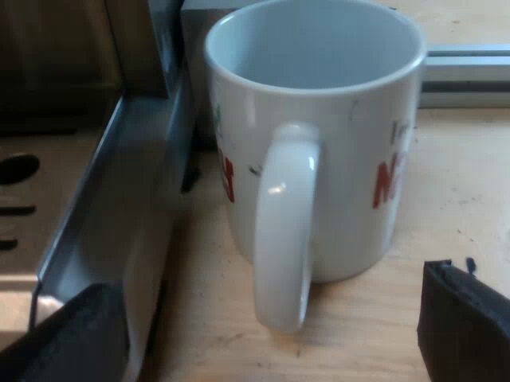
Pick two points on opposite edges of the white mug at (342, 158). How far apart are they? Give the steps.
True span ≈ 7.3 cm
Edge pixels: (223, 173), (407, 150)
Apparent span = √((407 − 223)² + (173 − 150)²) = 185 px
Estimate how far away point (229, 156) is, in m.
0.189
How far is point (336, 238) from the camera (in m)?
0.196
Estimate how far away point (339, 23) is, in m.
0.212
